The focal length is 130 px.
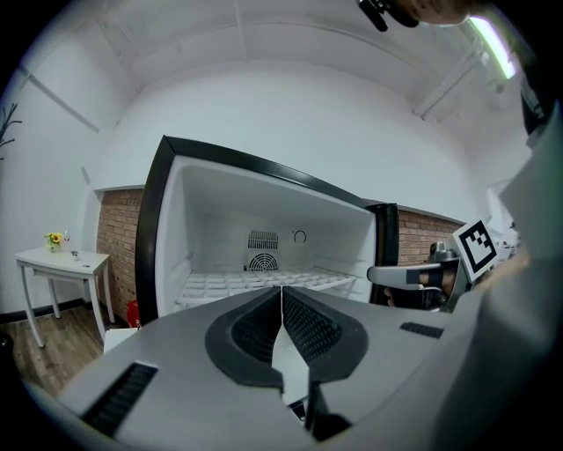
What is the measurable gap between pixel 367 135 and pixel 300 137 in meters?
0.581

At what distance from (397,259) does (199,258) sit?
46.1 cm

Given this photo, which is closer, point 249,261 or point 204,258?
point 204,258

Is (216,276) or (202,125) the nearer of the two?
(216,276)

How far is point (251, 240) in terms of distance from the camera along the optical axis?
345 mm

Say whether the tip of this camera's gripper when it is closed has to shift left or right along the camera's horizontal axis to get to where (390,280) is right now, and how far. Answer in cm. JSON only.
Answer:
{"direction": "right", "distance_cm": 14.4}

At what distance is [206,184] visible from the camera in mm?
144

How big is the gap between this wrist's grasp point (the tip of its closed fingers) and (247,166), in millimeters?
127

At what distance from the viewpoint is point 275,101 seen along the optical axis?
2.658 feet

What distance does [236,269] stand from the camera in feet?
1.049

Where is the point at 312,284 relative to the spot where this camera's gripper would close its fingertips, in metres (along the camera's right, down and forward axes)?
(0.052, 0.063, 0.124)

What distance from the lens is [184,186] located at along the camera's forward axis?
0.412 feet

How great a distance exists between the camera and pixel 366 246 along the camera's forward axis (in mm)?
277

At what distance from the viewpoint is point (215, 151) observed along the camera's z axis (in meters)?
0.120

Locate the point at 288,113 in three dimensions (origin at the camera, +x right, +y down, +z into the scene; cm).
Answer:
(5.3, -80.4, 80.4)

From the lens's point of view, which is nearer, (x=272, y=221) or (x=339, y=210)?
(x=339, y=210)

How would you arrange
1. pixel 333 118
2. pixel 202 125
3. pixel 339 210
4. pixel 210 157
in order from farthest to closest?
pixel 333 118
pixel 202 125
pixel 339 210
pixel 210 157

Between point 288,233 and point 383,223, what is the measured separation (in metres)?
0.256

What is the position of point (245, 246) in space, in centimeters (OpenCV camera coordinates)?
(-9.1, 5.9, 33.7)

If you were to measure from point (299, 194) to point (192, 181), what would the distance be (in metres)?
0.134

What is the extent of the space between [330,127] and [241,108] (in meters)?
0.657

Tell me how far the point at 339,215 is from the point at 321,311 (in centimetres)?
23.7

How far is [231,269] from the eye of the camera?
0.315 meters

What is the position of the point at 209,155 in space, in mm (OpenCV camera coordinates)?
(-72, -69, 117)

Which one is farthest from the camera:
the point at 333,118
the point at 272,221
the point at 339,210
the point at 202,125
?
the point at 333,118

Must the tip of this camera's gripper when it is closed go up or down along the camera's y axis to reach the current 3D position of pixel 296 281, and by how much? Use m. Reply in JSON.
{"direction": "down", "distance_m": 0.064}

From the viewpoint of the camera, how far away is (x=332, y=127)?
0.823 meters
